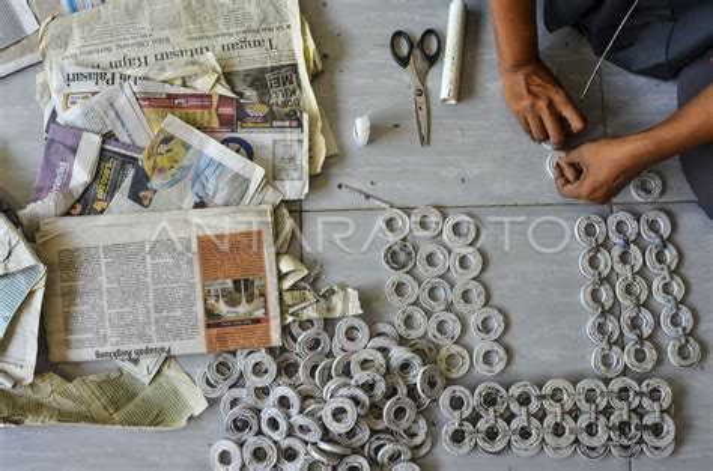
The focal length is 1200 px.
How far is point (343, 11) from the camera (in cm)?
185.3
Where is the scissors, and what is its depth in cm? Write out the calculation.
Position in the image: (417, 71)
Edges: (405, 32), (426, 145)
Size in pixels = sqrt((426 - 405)^2 + (145 - 32)^2) = 115 px
Real size: about 17.5 cm
Distance from the camera = focal length * real size / size in pixels = 1200 * 17.5 / 115 = 182.6 cm
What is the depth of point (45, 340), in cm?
174.9
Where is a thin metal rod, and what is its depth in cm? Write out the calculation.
Position in the image: (364, 196)
Edges: (337, 185), (391, 206)
Size in pixels = sqrt((391 - 337)^2 + (206 - 185)^2) = 58 px
Real size: about 8.7 cm
Distance from the camera = focal length * real size / size in pixels = 1200 * 8.7 / 58 = 180.0 cm
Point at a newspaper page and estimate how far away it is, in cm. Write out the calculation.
Position in the image: (161, 285)
Edges: (47, 291), (276, 276)
Size in pixels = sqrt((276 - 47)^2 + (291 - 276)^2) = 229 px
Real size: about 33.3 cm
Distance from the camera = focal length * real size / size in pixels = 1200 * 33.3 / 229 = 174.5 cm
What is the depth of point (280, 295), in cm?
175.7
